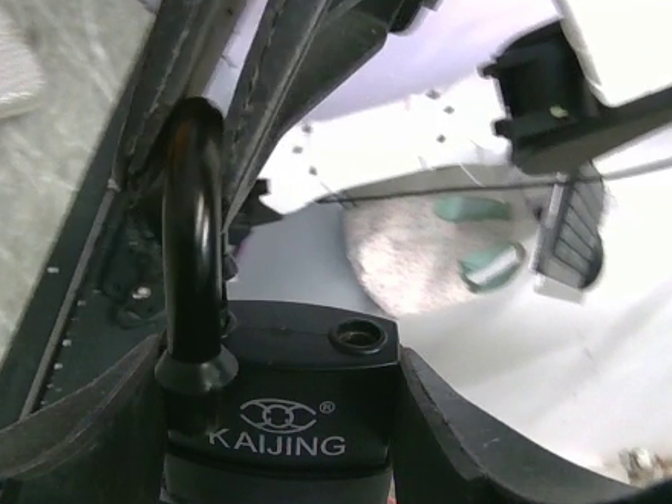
(1) does the spot at (143, 48) exceed 44 in in distance from the camera
Return a boolean.
Solution: False
(2) Work out how far the spot at (288, 494) is from the camera's viewpoint.
Solution: The depth is 5.4 in.
(3) Is the spot at (106, 19) located more distant from the camera compared to the spot at (652, 386)? Return a boolean.
Solution: False
(4) Is the spot at (72, 65) in front of the spot at (210, 343), as seen from the camera? Return a boolean.
Solution: False
(5) Quick one: depth of the spot at (2, 440)?
Solution: Its depth is about 3.2 in.
